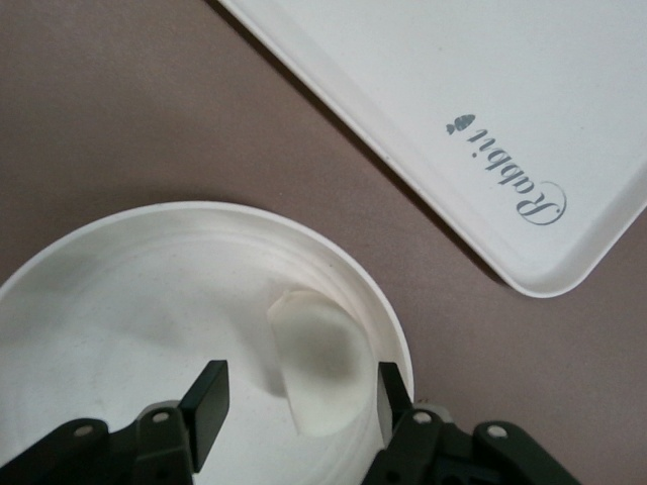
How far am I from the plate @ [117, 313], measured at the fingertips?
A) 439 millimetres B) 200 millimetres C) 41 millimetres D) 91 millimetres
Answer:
D) 91 millimetres
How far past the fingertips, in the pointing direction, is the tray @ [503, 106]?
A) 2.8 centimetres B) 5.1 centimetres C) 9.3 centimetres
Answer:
B) 5.1 centimetres
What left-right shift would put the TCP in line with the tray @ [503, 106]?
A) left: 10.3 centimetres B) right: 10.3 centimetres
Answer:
B) right: 10.3 centimetres
